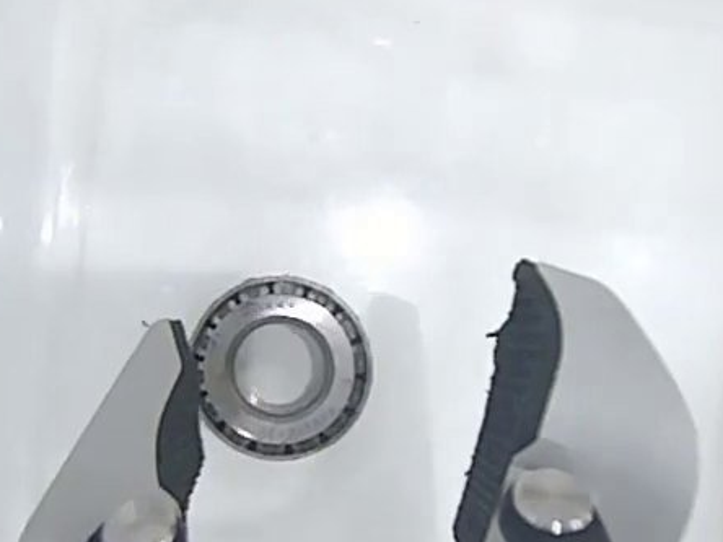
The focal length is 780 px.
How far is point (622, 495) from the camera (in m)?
0.089
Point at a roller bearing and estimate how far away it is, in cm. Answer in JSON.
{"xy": [285, 381], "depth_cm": 16.5}
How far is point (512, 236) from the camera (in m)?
0.175
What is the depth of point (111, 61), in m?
0.169
